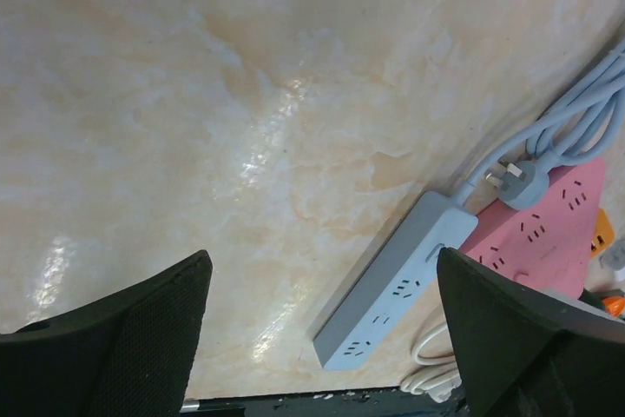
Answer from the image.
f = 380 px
**Question:** Which side edge of the image, right or left, would the pink power strip reach first if pushed sideways along the shortest route out?
**Answer:** Right

**Question:** If you covered the right half of this photo with your hand, would most of the plug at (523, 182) still be visible?
**Answer:** No

**Question:** Does the pink power strip lie within pixel columns width / 2 to width?
**Answer:** Yes

